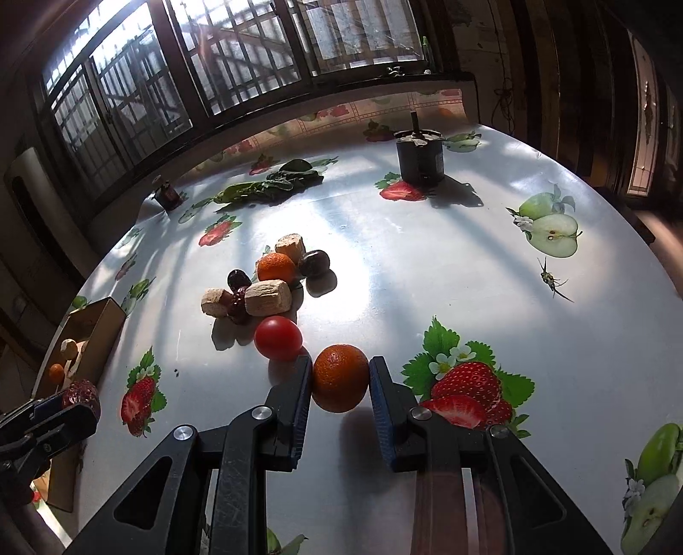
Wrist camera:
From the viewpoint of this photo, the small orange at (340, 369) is 11.3 centimetres away.
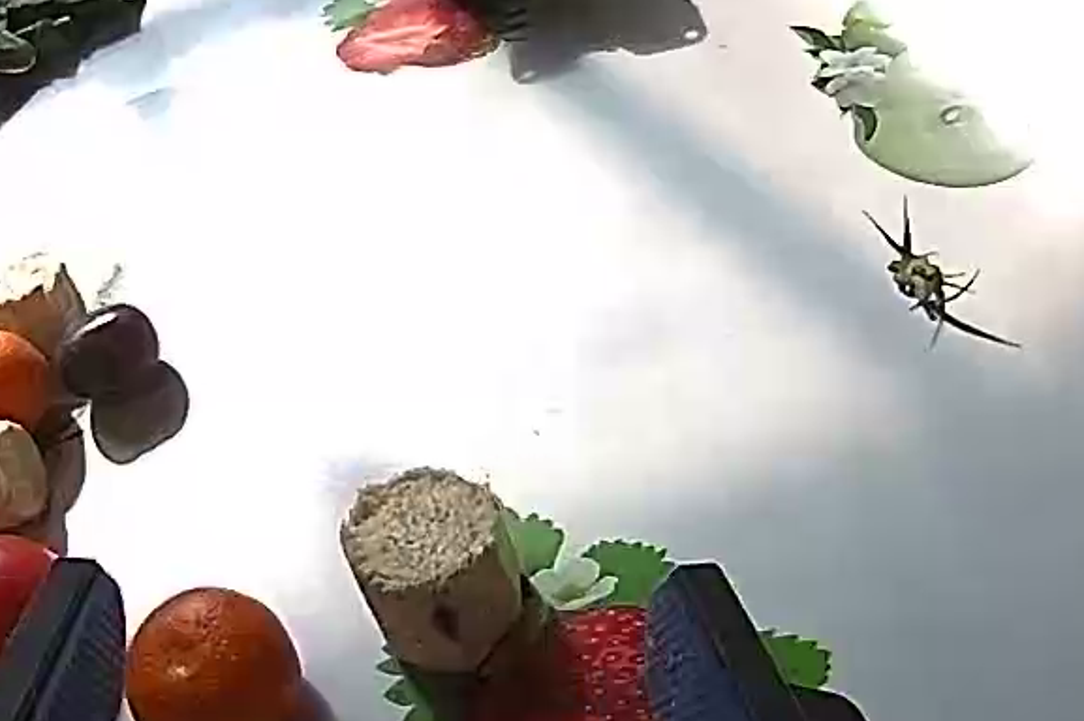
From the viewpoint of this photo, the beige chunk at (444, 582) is 19.2 centimetres away.
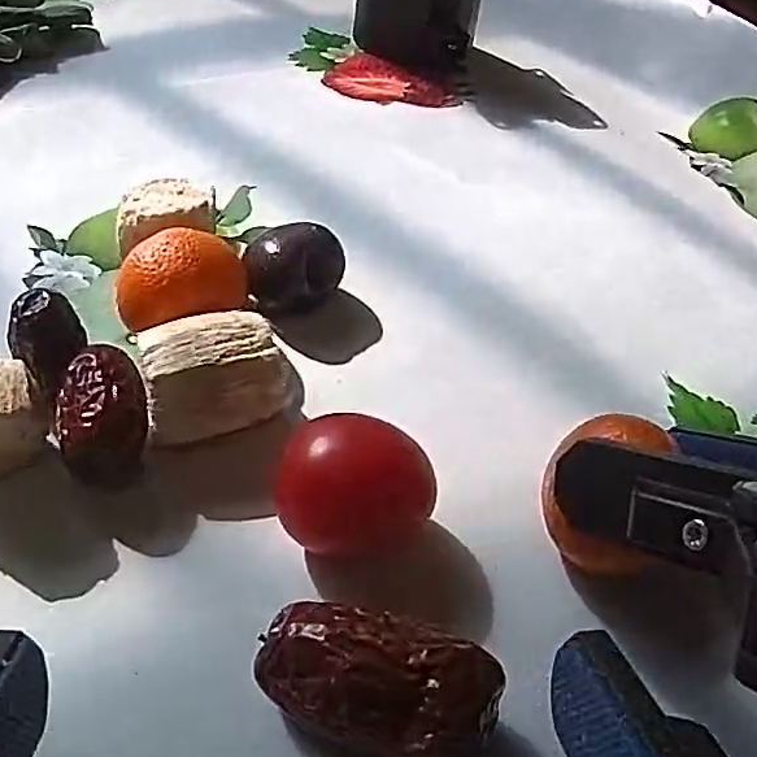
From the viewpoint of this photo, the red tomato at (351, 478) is 15.2 centimetres away.
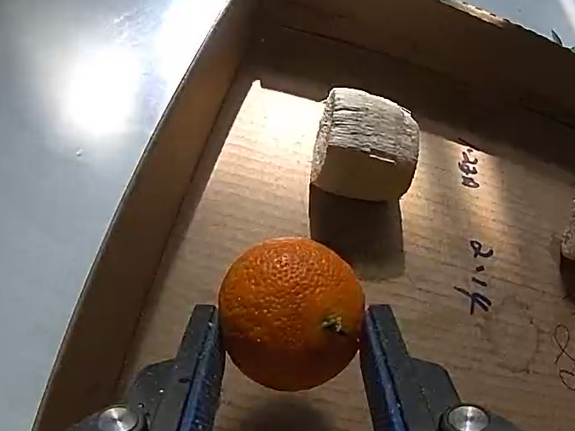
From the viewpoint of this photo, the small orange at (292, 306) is 10.6 centimetres away.
